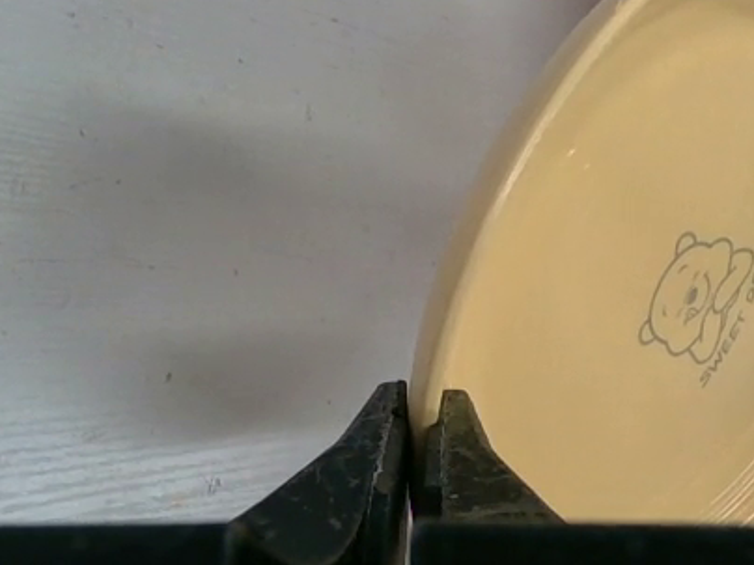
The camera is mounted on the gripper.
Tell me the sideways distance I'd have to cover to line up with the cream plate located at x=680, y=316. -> 64 mm right.
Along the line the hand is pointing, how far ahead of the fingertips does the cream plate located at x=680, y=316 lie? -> 39 mm.
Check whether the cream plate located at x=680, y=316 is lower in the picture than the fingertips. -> No.
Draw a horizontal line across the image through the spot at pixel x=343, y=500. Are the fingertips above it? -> Yes.
